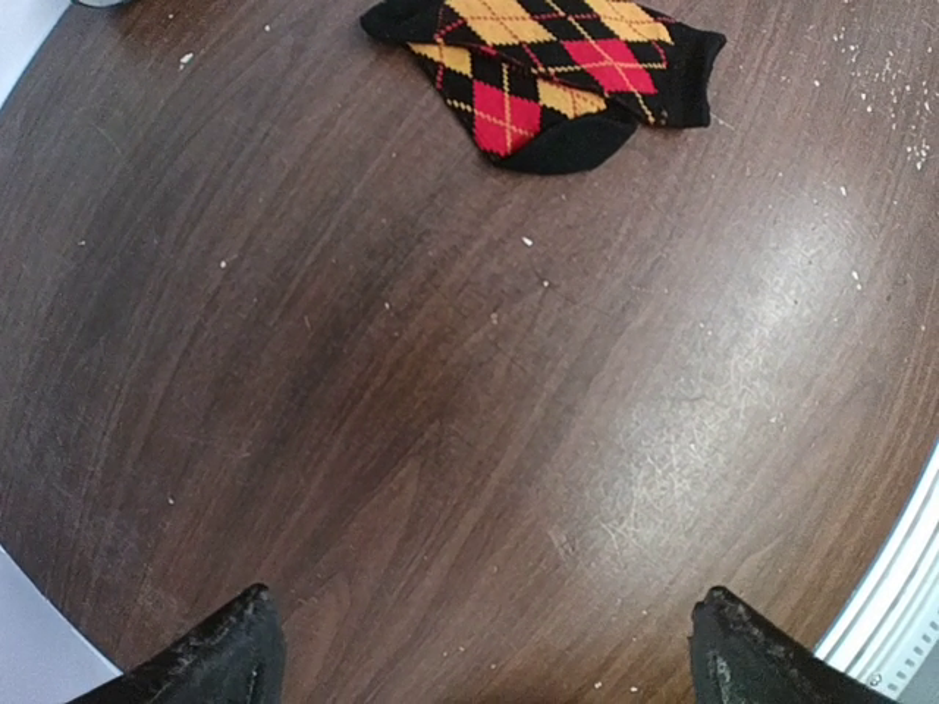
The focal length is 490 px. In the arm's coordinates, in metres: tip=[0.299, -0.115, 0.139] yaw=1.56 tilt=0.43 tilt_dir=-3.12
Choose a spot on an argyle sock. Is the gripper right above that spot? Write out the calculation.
Argyle sock: at (618, 59)
Where the gripper would land: (492, 483)
Error right in the image: about 0.065 m
Error up in the image: about 0.213 m
Image right, in the arm's axes = (cos(yaw), sin(yaw)) = (cos(1.56), sin(1.56)) = (0.011, 1.000)
Image up, in the arm's axes = (-sin(yaw), cos(yaw)) = (-1.000, 0.011)
Move = error right * image right + error up * image up = 0.065 * (0.011, 1.000) + 0.213 * (-1.000, 0.011) = (-0.212, 0.067) m
Target = tip + move = (0.299, -0.115) + (-0.212, 0.067) = (0.087, -0.048) m
Distance to move = sqrt((-0.212)^2 + 0.067^2) = 0.222 m
Lined up (within 0.02 m)? 0.222 >= 0.02, so no
